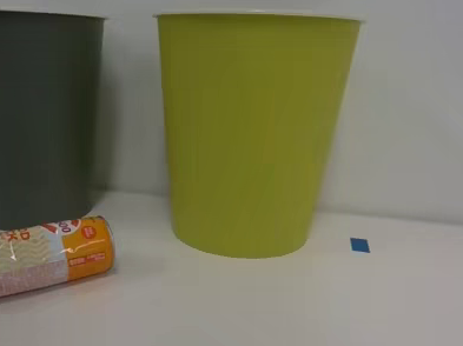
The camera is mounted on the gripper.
Question: Depth estimate for the can @ 4,264, please. Use metres. Return JSON.
Answer: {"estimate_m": 0.37}

Question: will need to grip the light green bin @ 250,125, how wide is it
Use metres. Return JSON.
Answer: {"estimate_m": 0.16}

Question: Looking at this photo, what's the depth of the light green bin @ 250,125 in metres? Return JSON.
Answer: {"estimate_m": 0.41}

